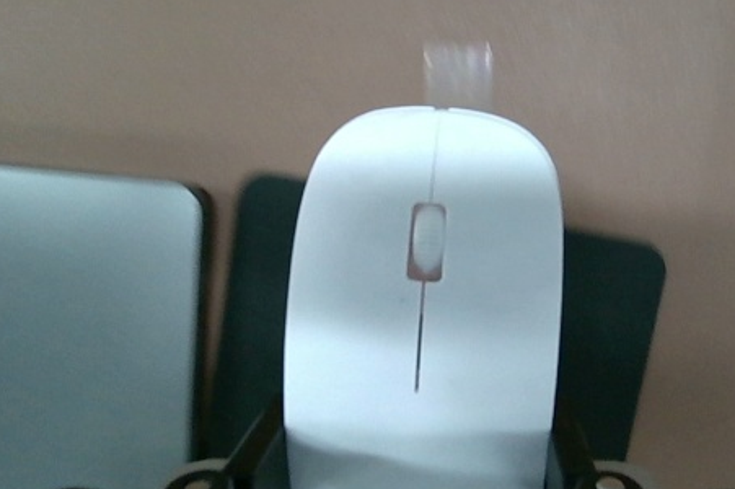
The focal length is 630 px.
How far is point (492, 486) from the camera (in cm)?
13.7
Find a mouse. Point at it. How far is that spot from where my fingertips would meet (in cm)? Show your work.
Where the fingertips would meet: pixel (418, 426), depth ≈ 16.4 cm
Mouse: pixel (426, 290), depth ≈ 13.2 cm
Forward = object depth − fingertip depth = 13.2 − 16.4 = -3.2 cm
Right of the fingertips ≈ 0.4 cm
Down from the fingertips ≈ -4.1 cm
Distance = √(forward² + right² + down²) = √((-3.2)² + 0.4² + (-4.1)²) = 5.2 cm
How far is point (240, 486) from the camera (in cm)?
12.0
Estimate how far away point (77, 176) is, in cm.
23.6
